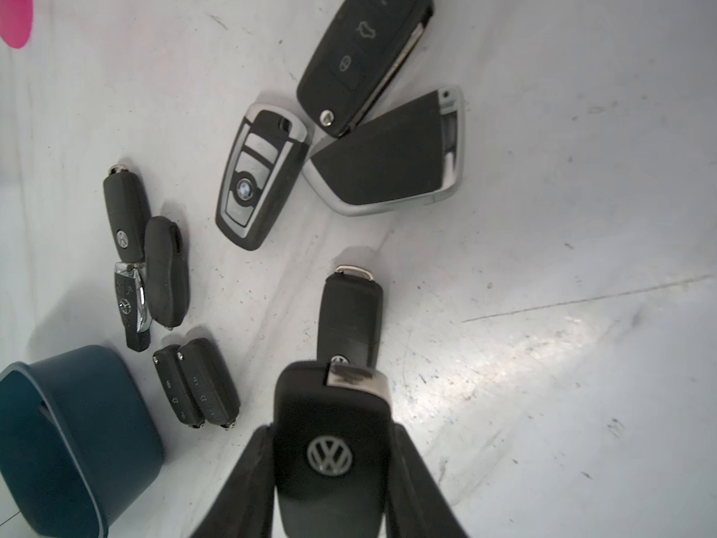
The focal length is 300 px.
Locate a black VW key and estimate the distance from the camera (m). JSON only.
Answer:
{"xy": [331, 409], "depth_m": 0.080}

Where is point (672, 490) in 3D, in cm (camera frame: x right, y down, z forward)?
(12.8, 8.5, 13.7)

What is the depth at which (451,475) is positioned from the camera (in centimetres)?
17.3

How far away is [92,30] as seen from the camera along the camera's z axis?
0.20 m

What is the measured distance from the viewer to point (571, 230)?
0.424 feet

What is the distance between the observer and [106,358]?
271mm

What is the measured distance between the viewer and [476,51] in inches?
5.01

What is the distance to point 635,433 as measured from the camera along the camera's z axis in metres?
0.14

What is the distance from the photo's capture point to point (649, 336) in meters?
0.13

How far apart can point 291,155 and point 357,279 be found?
6.9cm

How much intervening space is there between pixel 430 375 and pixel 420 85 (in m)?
0.13

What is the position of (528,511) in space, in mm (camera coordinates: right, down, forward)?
(85, 114, 161)

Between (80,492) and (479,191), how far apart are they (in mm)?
553

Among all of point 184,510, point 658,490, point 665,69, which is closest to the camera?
point 665,69

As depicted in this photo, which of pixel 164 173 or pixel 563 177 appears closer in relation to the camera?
pixel 563 177

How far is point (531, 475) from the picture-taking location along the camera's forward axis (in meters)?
0.16

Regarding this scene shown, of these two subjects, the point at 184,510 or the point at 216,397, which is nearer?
the point at 216,397

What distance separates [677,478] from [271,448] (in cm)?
16.5
